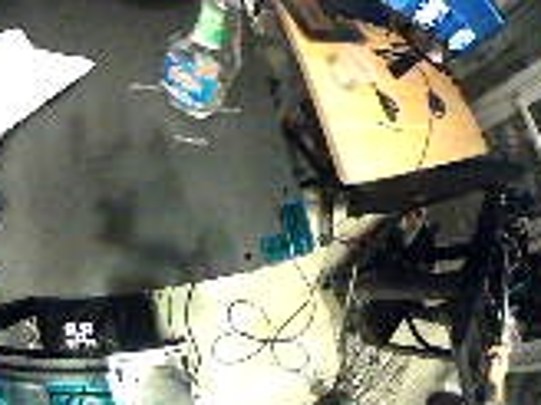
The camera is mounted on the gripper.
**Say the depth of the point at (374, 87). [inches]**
roughly 26.9 in

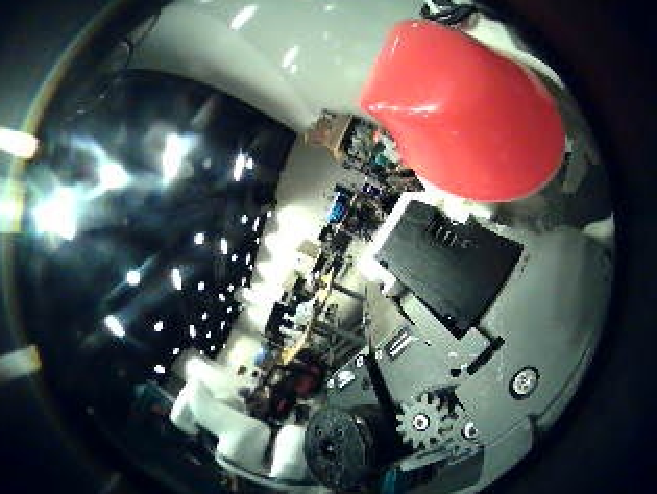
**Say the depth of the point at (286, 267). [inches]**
roughly 259.1 in

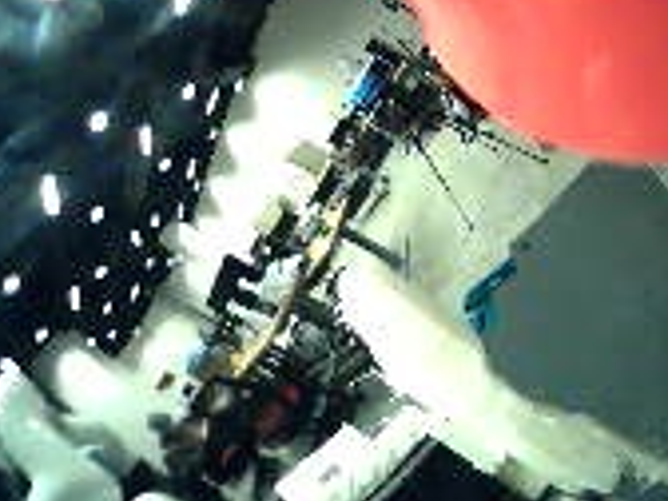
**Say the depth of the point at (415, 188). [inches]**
roughly 125.2 in

